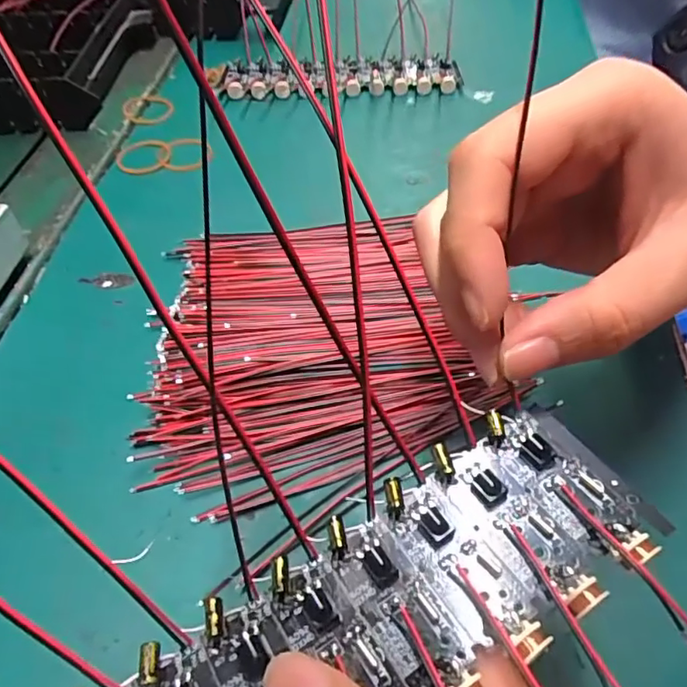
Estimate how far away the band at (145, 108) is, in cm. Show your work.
Edges: (122, 110), (174, 110)
Actual size ≈ 3.4 cm
Apparent size = 174 - 122 = 52 px
Focal length ≈ 560 px
Depth = focal length * actual size / apparent size = 560 * 3.4 / 52 = 36.6 cm
